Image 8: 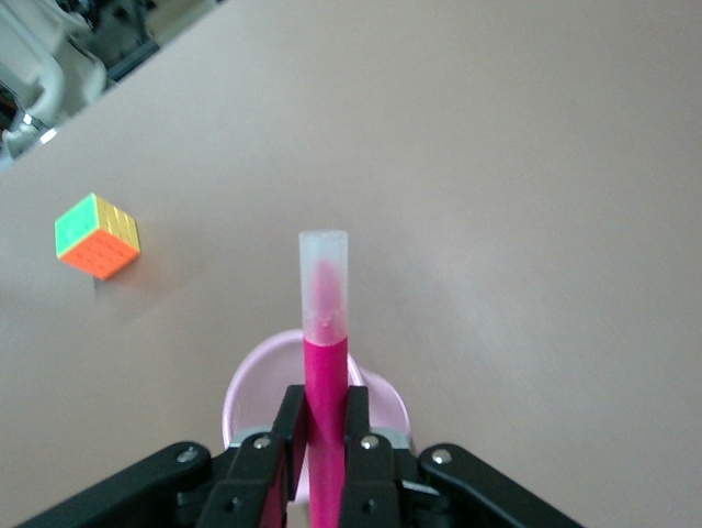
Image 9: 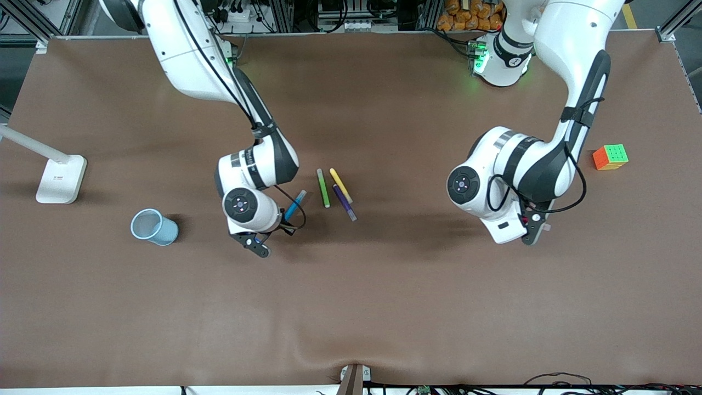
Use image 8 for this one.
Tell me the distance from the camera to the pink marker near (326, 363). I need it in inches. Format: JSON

{"result_in": 5.5}

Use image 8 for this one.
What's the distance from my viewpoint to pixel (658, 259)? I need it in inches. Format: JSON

{"result_in": 11.1}

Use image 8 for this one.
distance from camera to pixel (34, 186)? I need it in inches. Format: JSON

{"result_in": 26.7}

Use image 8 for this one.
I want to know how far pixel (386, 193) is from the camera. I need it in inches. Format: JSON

{"result_in": 15.6}

